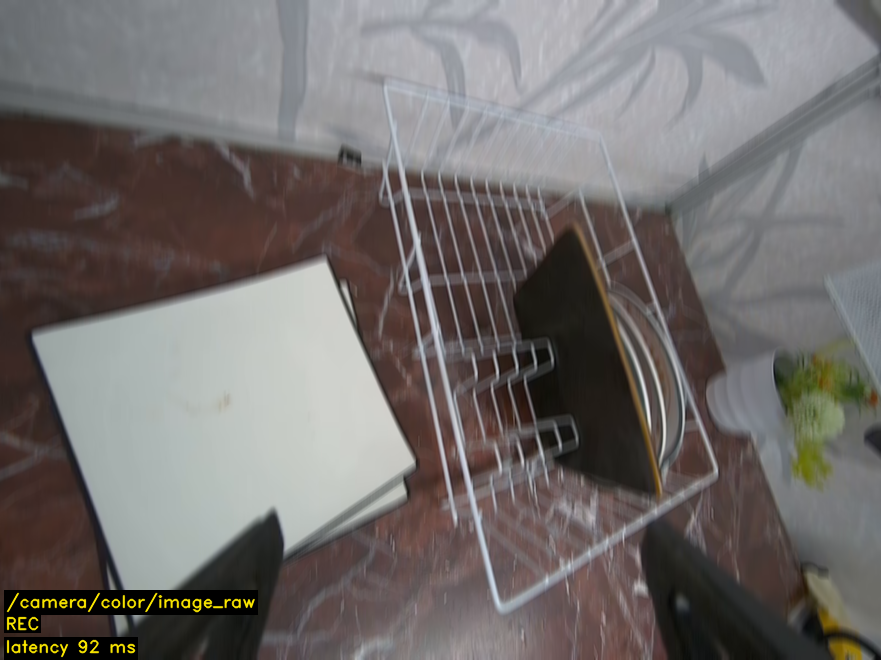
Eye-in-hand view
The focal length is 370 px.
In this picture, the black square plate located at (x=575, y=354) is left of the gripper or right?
right
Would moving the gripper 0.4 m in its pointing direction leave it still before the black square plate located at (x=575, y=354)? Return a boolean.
false
